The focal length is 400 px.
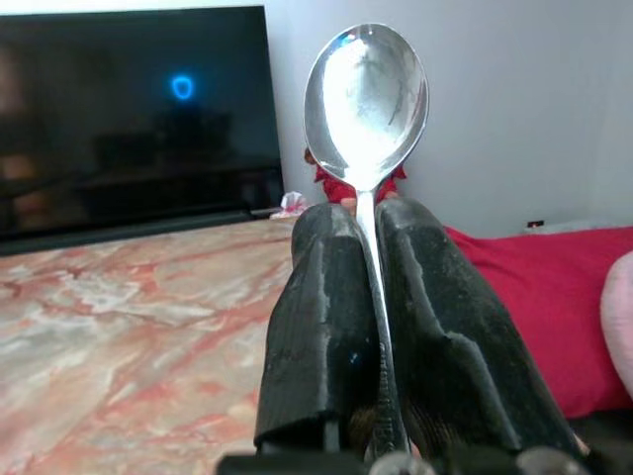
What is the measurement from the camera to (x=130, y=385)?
377mm

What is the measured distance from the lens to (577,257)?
0.77 meters

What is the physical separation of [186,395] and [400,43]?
34.5 cm

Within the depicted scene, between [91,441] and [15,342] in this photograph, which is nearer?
[91,441]

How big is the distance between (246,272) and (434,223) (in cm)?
54.4

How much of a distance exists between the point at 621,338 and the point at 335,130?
1.994 ft

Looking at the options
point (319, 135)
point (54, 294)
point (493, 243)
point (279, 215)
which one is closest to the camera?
point (319, 135)

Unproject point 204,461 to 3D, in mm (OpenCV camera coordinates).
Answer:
(-81, 165, 289)

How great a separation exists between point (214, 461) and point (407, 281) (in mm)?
287

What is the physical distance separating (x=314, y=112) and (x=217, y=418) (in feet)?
0.96

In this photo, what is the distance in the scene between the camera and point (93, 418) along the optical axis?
13.40 inches

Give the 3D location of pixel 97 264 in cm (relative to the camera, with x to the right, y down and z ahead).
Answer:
(-38.4, 5.4, 70.1)

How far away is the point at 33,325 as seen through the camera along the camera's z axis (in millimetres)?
509

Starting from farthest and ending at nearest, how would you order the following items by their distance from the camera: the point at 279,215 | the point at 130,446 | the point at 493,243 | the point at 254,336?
the point at 279,215, the point at 493,243, the point at 254,336, the point at 130,446

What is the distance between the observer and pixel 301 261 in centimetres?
7.2

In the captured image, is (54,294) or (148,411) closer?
(148,411)

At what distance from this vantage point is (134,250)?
2.507 feet

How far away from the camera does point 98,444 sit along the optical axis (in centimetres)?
31.2

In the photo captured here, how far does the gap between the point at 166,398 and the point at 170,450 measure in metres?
0.06

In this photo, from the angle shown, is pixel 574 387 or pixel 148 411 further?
pixel 574 387

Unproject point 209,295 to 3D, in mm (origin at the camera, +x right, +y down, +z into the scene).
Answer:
(-144, 83, 543)

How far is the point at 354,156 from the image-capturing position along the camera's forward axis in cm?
11.7

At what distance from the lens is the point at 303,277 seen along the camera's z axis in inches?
2.64
